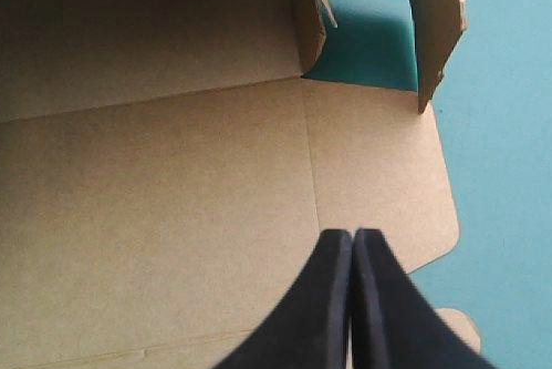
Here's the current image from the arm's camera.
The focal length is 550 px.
On which side, left or right, of the fingers is the box seen at column 173, row 171? left
how far forward must the claw go to be level with the box seen at column 173, row 171
Measure in cm. No need to be exact. Leave out the unit. 26
